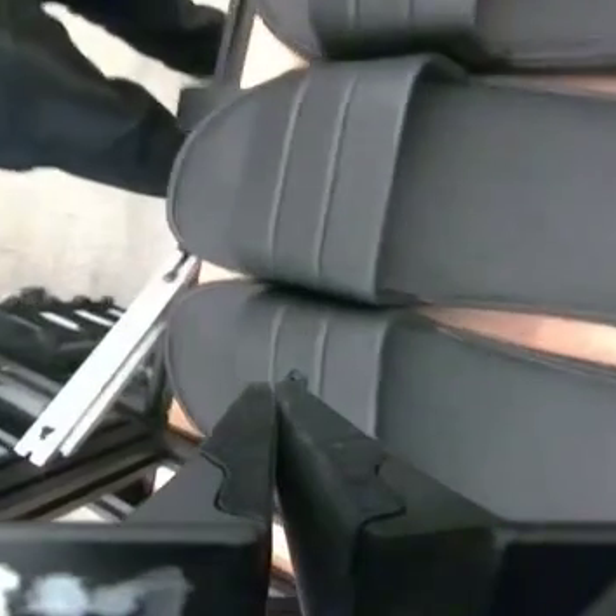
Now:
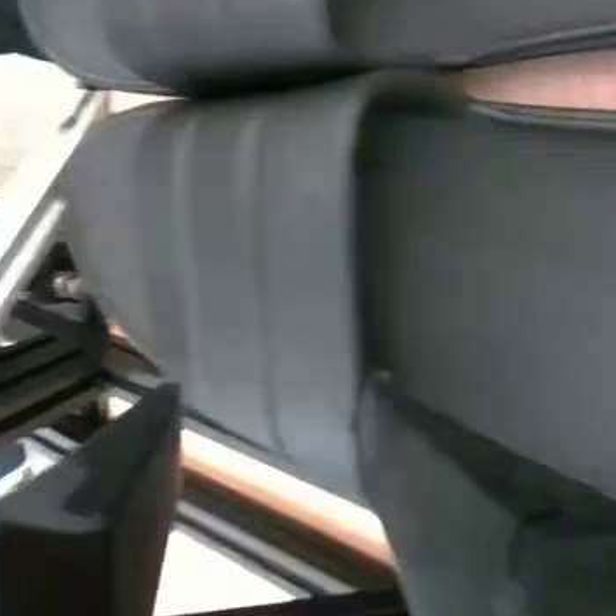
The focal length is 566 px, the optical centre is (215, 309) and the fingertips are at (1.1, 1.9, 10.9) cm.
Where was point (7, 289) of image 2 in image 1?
[120, 381]
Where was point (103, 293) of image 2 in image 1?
[180, 394]
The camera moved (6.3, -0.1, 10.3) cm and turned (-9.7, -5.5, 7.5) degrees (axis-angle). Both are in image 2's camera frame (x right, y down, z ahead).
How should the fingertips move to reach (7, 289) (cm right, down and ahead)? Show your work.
In image 1: (120, 381)
Lens distortion: small
With the camera's turn undone = (120, 381) rotated by (9.7, 5.5, -7.5) degrees = (179, 293)
Disparity in x = 179 − 7 = 172 px
Pixels from centre = 179 − 215 = -36 px
Depth = (focal length × move right − pixels from centre × move ahead) / disparity = (566 × 6.3 − (-36) × 10.3) / 172 = (3565.8 − (-370.8)) / 172 = 3936.6 / 172 = 22.9 cm
Right of the camera = (x − centre x) × depth / focal length = (7 − 215) × 22.9 / 566 = -8.4 cm
Down from the camera = (y − centre y) × depth / focal length = (289 − 309) × 22.9 / 566 = -0.8 cm
Offset = (right, down, depth) − fingertips = (-8.4, -0.8, 22.9) − (1.1, 1.9, 10.9) = (-9.5, -2.7, 12.0) cm
Between the fingers? no
